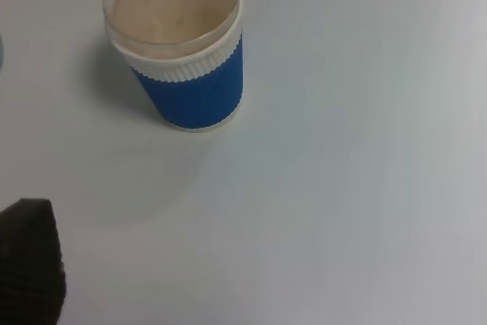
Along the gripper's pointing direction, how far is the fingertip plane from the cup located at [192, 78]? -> about 22.3 cm
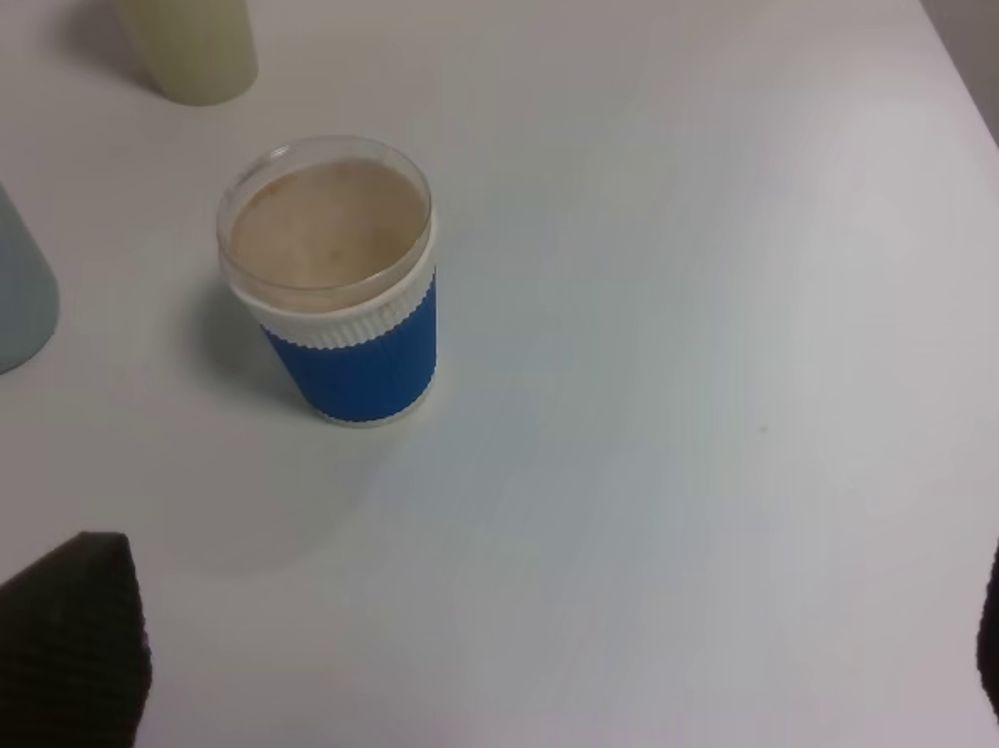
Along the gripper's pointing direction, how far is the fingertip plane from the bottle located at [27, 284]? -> about 29.1 cm
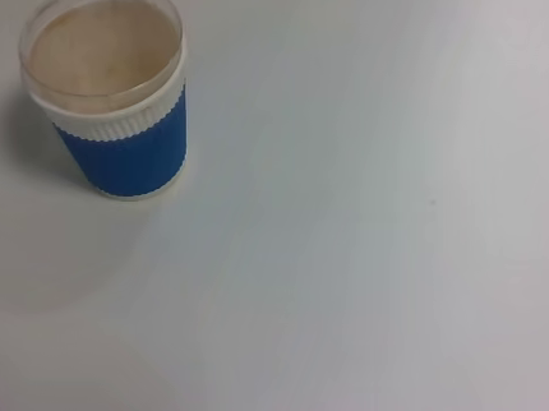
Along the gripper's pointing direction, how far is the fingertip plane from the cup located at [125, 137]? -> about 22.3 cm
